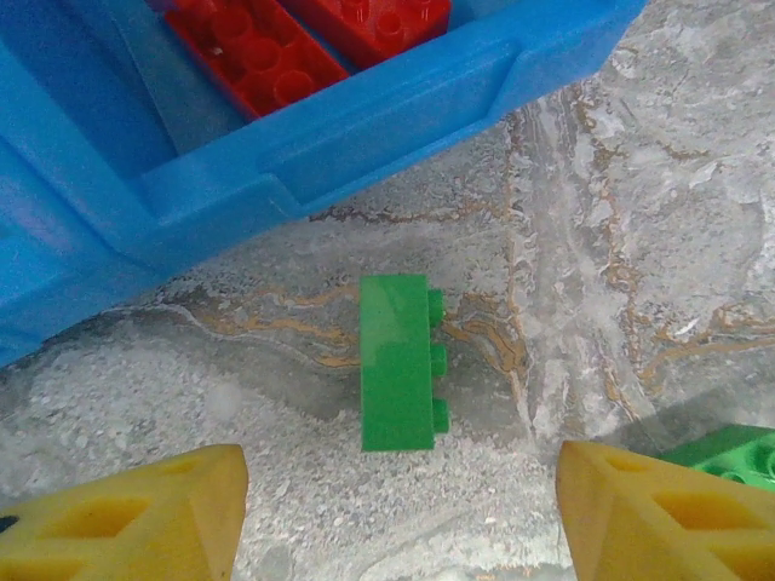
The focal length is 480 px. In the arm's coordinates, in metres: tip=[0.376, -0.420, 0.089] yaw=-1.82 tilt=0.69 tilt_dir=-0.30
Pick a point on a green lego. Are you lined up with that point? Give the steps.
Green lego: at (402, 416)
Spot straight below the gripper: (395, 454)
Gap right in the picture: about 0.002 m
Gap up in the picture: about 0.009 m
Picture right, in the arm's axes = (cos(yaw), sin(yaw)) = (cos(-1.82), sin(-1.82)) = (-0.247, -0.969)
Picture up, in the arm's axes = (-sin(yaw), cos(yaw)) = (0.969, -0.247)
Move = gap right * picture right + gap up * picture up = 0.002 * (-0.247, -0.969) + 0.009 * (0.969, -0.247) = (0.008, -0.004) m
Goal = tip + move = (0.376, -0.420) + (0.008, -0.004) = (0.384, -0.424) m
Length of the move = sqrt(0.008^2 + (-0.004)^2) = 0.009 m
Lined up (within 0.02 m)? 0.009 < 0.02, so yes
